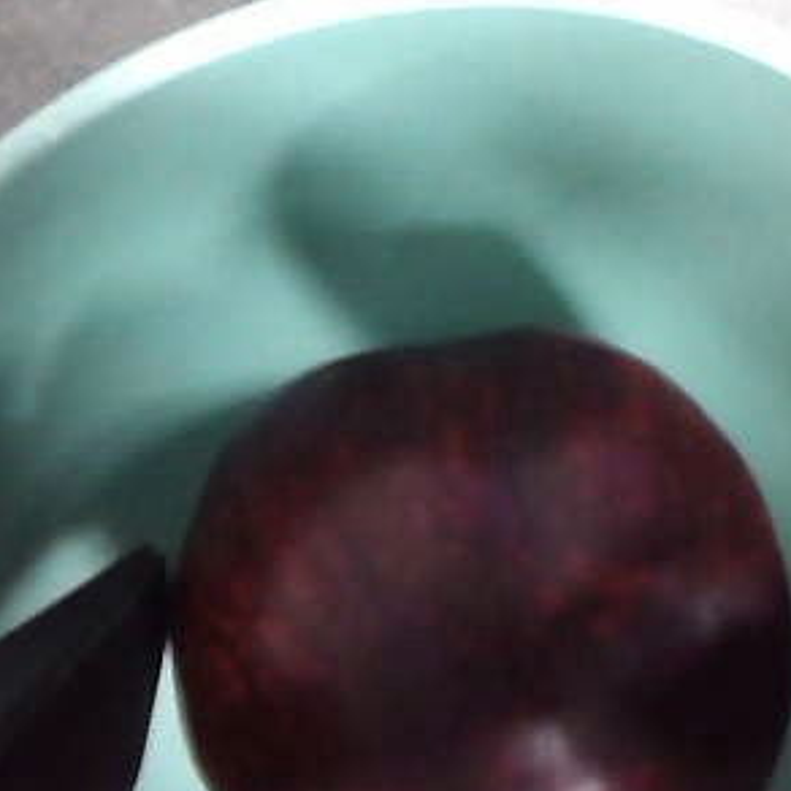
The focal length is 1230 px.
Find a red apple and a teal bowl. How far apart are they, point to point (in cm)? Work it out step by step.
Red apple: pixel (483, 624), depth: about 9.6 cm
Teal bowl: pixel (339, 169), depth: about 13.2 cm
Difference across the image: about 4.2 cm
Depth difference = 13.2 - 9.6 = 3.6 cm
Distance = sqrt(difference across the image^2 + depth difference^2) = sqrt(4.2^2 + 3.6^2) = 5.5 cm
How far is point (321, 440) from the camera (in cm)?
10.7
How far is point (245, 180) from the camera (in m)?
0.126
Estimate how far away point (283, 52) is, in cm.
9.8
